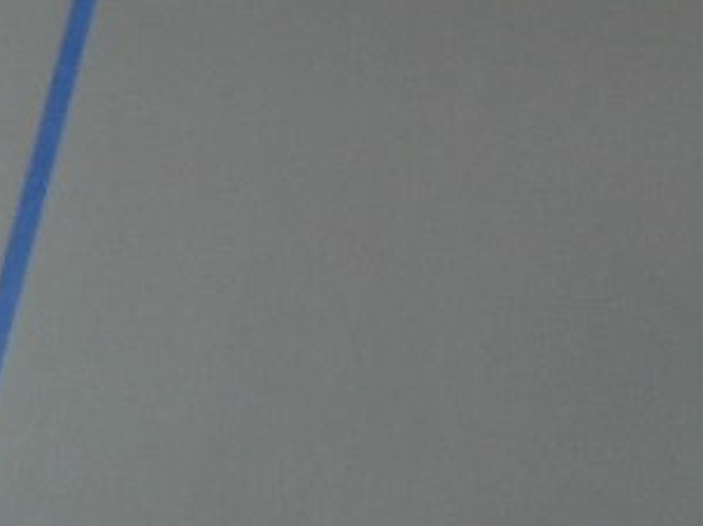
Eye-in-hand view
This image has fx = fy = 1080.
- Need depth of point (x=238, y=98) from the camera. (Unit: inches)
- approx. 16.4 in
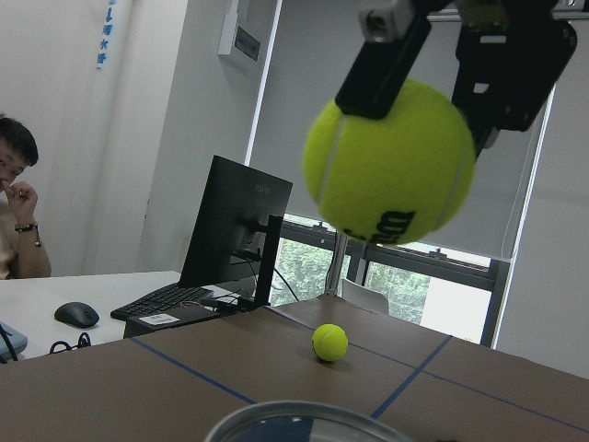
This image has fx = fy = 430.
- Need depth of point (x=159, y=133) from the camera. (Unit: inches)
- approx. 83.5 in
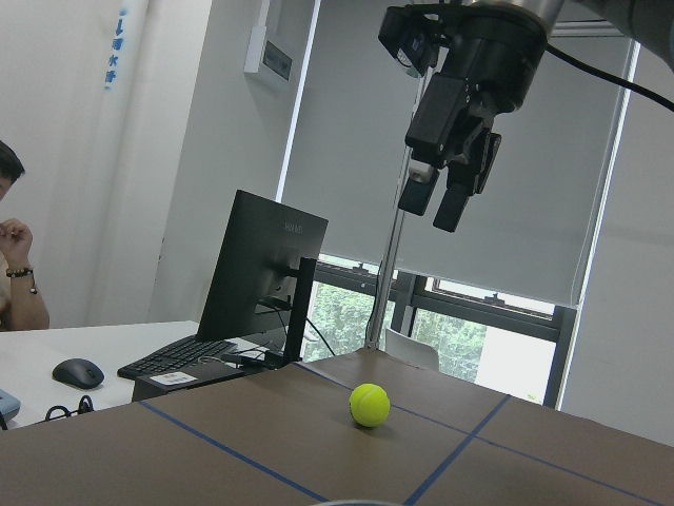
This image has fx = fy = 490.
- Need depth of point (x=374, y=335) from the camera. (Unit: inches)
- approx. 53.3 in
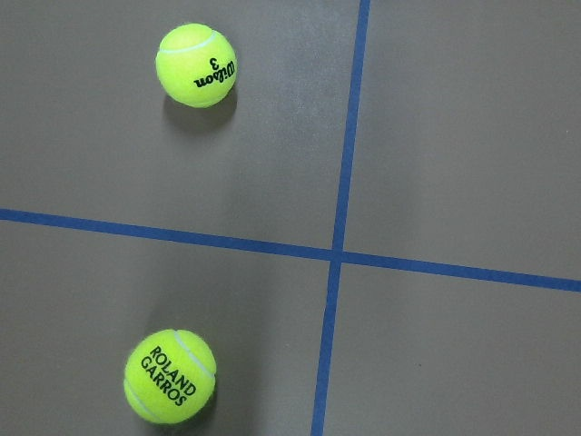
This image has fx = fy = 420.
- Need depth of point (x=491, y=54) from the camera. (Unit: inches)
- approx. 16.1 in
